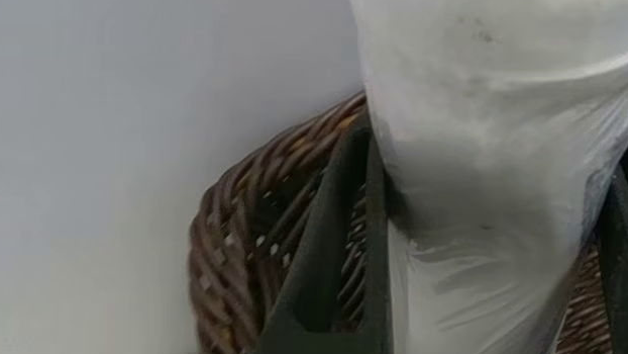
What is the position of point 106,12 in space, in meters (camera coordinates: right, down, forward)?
(-0.049, -0.040, 0.167)

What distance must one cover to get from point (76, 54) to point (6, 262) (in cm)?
8.2

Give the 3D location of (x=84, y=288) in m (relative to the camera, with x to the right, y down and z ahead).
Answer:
(-0.076, 0.037, 0.239)

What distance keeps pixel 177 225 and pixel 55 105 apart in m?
0.060

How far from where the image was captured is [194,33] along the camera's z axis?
176 mm

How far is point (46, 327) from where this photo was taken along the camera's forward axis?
0.249 m

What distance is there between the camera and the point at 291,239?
0.655 ft

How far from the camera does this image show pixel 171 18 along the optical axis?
17.2cm

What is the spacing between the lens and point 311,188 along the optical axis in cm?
20.0

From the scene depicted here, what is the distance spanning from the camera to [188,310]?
0.865 ft

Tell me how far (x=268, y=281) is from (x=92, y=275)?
0.077m

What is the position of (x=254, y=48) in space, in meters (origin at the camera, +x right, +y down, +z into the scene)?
(-0.015, -0.035, 0.183)

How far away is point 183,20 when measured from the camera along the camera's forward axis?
172mm

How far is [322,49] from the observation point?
18.8cm

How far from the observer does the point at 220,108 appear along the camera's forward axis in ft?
0.641
